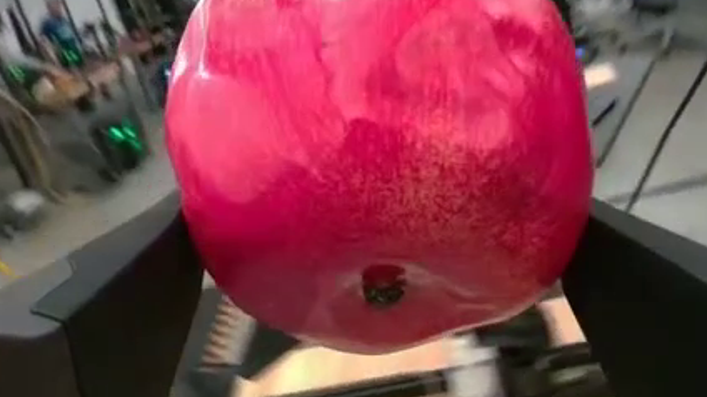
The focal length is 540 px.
[INFO] Own-frame vertical TCP shift toward the dark red apple at (379, 124): up
